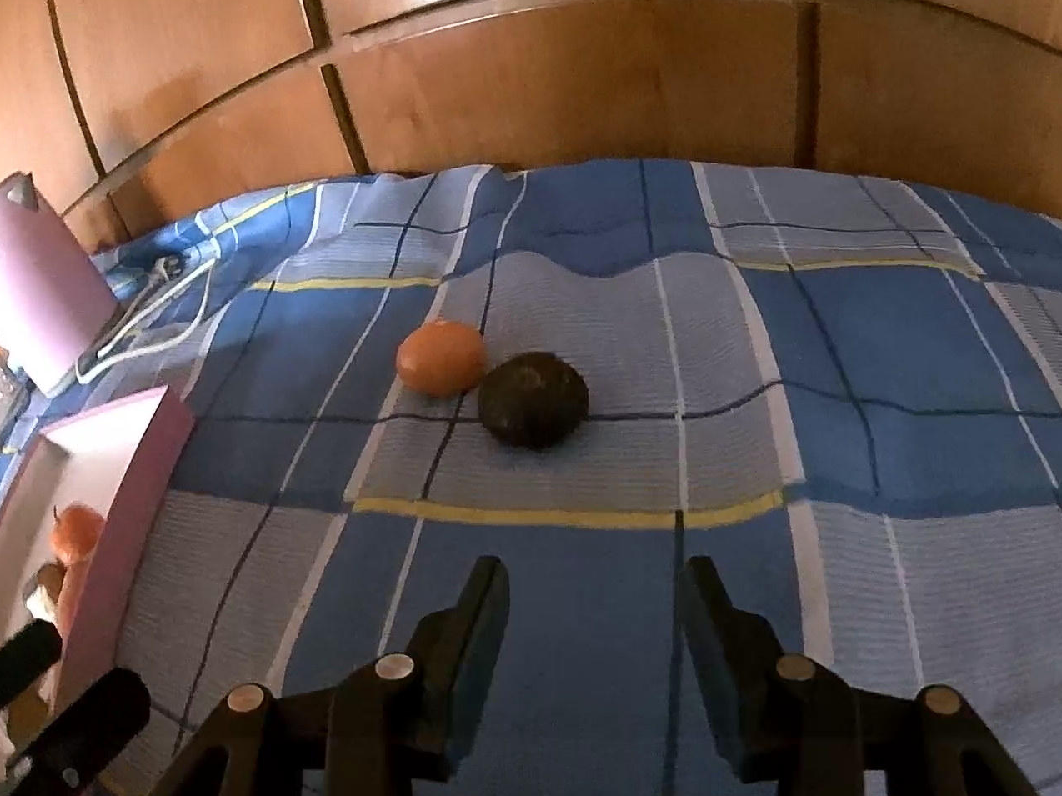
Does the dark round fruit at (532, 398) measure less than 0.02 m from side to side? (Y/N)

N.

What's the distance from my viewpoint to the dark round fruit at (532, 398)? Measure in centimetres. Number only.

18.7

